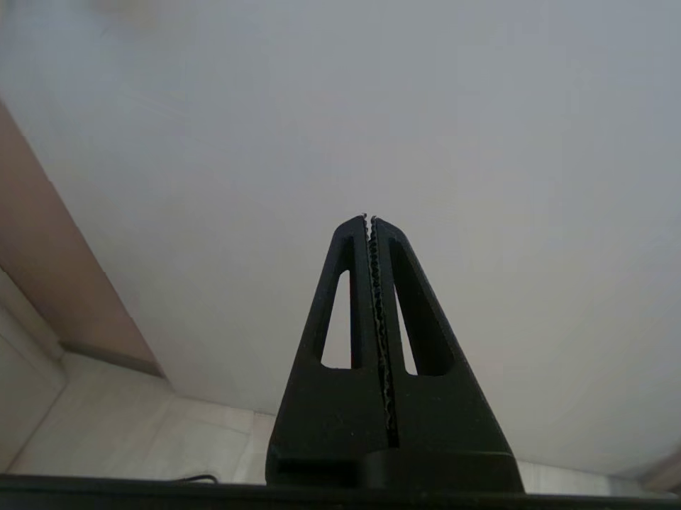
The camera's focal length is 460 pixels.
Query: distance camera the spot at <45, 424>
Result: 99.7 centimeters
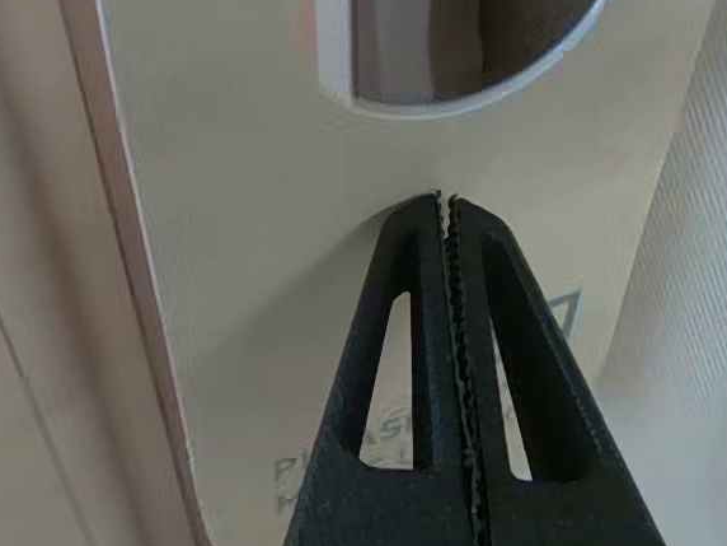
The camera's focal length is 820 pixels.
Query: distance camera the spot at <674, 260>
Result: 18.1 centimeters
